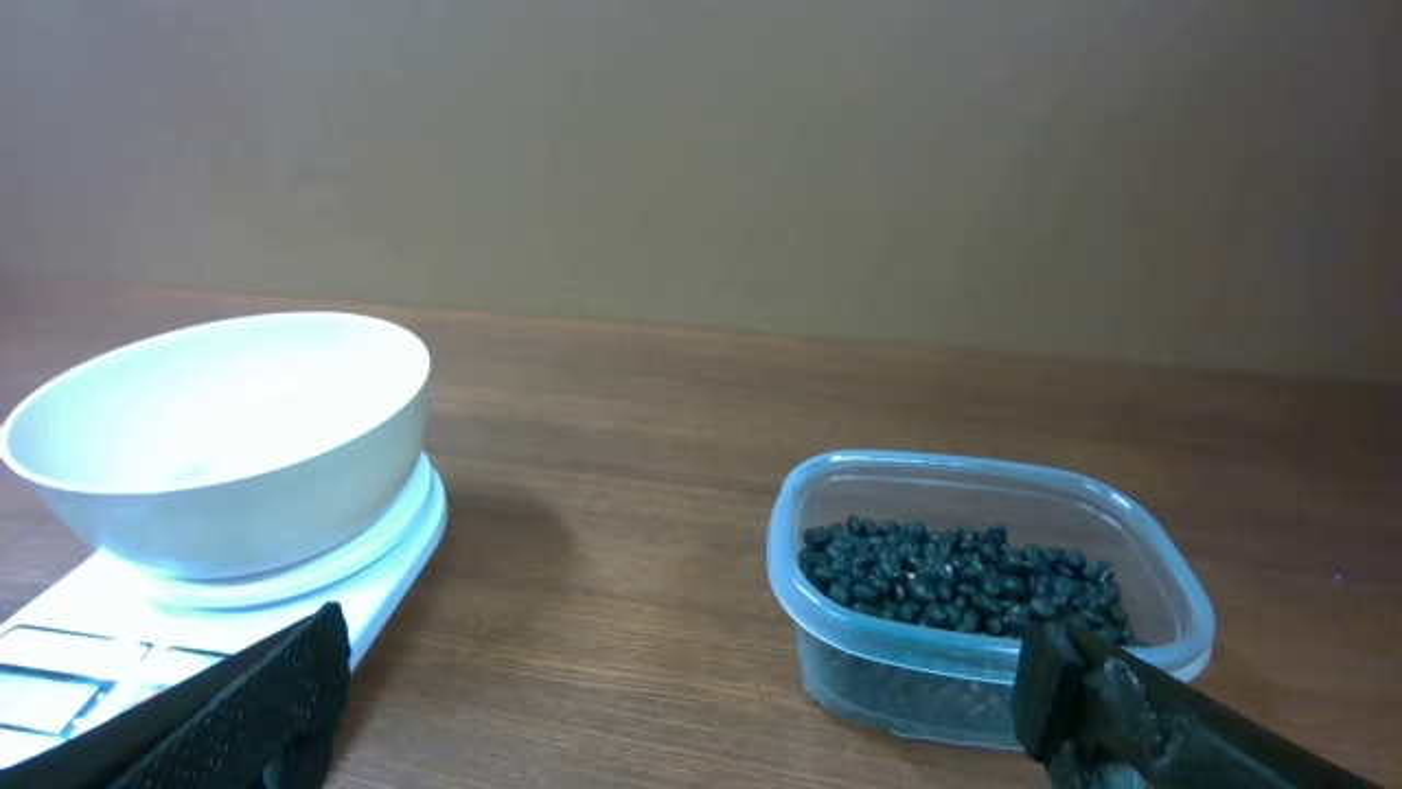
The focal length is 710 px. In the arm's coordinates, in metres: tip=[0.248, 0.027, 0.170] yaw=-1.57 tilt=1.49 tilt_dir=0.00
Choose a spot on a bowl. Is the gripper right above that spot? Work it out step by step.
Bowl: at (215, 448)
Going straight down, the gripper lands: below the picture
Offset right in the picture ~ -0.253 m
Offset up in the picture ~ 0.246 m
Picture right, in the arm's axes = (cos(yaw), sin(yaw)) = (cos(-1.57), sin(-1.57)) = (0.001, -1.000)
Picture up, in the arm's axes = (-sin(yaw), cos(yaw)) = (1.000, 0.001)
Move = offset right * picture right + offset up * picture up = -0.253 * (0.001, -1.000) + 0.246 * (1.000, 0.001) = (0.246, 0.253) m
Target = tip + move = (0.248, 0.027) + (0.246, 0.253) = (0.494, 0.280) m
Distance to move = sqrt(0.246**2 + 0.253**2) = 0.353 m
Lined up (within 0.02 m)? 0.353 >= 0.02, so no
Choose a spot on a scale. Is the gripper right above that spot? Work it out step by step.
Scale: at (123, 632)
Going straight down, the gripper lands: below the picture
Offset right in the picture ~ -0.235 m
Offset up in the picture ~ 0.141 m
Picture right, in the arm's axes = (cos(yaw), sin(yaw)) = (cos(-1.57), sin(-1.57)) = (0.001, -1.000)
Picture up, in the arm's axes = (-sin(yaw), cos(yaw)) = (1.000, 0.001)
Move = offset right * picture right + offset up * picture up = -0.235 * (0.001, -1.000) + 0.141 * (1.000, 0.001) = (0.141, 0.235) m
Target = tip + move = (0.248, 0.027) + (0.141, 0.235) = (0.389, 0.262) m
Distance to move = sqrt(0.141**2 + 0.235**2) = 0.274 m
Lined up (within 0.02 m)? 0.274 >= 0.02, so no
